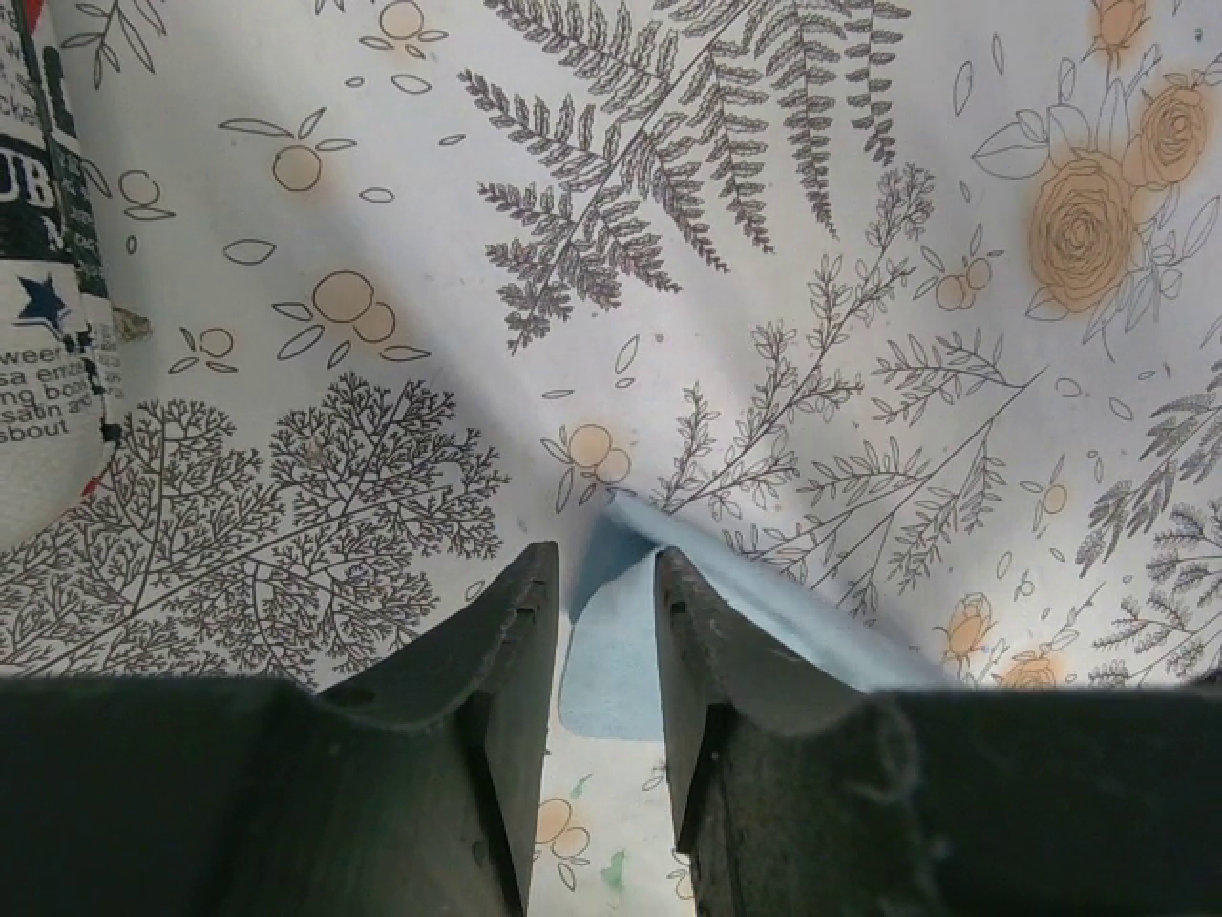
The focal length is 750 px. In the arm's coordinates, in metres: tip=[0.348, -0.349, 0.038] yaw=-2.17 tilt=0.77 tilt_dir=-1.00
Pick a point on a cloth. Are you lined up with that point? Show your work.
Cloth: pixel (842, 281)
Going straight down, the gripper lands at: (569, 533)
Offset right in the image ~ 0.069 m
Offset up in the image ~ 0.059 m
Image right, in the arm's axes = (cos(yaw), sin(yaw)) = (cos(-2.17), sin(-2.17)) = (-0.564, -0.826)
Image up, in the arm's axes = (-sin(yaw), cos(yaw)) = (0.826, -0.564)
Move = offset right * image right + offset up * image up = 0.069 * (-0.564, -0.826) + 0.059 * (0.826, -0.564) = (0.010, -0.090) m
Target = tip + move = (0.348, -0.349) + (0.010, -0.090) = (0.358, -0.439) m
Length of the move = sqrt(0.010**2 + (-0.090)**2) = 0.091 m
Lined up (within 0.02 m)? 0.091 >= 0.02, so no
